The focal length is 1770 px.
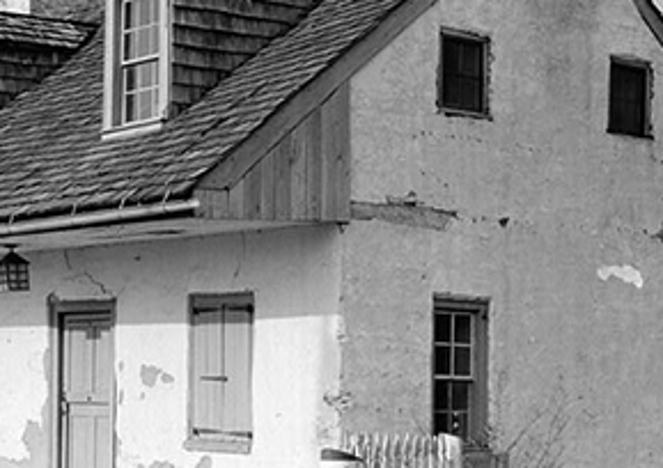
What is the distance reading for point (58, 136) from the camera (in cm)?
2027

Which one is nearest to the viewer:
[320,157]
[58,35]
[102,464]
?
[320,157]

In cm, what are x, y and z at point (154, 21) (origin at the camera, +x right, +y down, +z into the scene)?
(-186, -223, 1862)

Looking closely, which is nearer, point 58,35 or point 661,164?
point 661,164

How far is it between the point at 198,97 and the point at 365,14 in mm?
1985

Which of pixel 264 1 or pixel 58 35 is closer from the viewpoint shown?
pixel 264 1

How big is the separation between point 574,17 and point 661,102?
1559 mm

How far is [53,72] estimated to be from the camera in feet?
77.4

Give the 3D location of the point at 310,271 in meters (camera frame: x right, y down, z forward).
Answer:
(-0.20, 0.36, 16.94)

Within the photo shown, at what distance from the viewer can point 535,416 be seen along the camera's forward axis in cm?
1826

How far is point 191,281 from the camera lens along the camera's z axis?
59.8ft

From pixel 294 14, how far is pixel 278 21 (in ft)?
0.76

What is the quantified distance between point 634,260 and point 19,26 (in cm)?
917

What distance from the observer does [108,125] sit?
18.9 meters

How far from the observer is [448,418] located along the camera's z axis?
695 inches

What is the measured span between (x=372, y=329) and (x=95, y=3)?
38.4ft

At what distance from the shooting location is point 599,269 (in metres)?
19.1

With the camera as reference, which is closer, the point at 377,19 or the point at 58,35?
the point at 377,19

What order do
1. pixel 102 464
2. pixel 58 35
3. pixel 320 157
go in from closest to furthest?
pixel 320 157
pixel 102 464
pixel 58 35

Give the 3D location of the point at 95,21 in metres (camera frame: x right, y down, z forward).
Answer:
(-3.28, -2.95, 24.51)

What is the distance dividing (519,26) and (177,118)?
368 cm

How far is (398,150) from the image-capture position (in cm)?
1727

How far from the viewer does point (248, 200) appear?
1597 centimetres
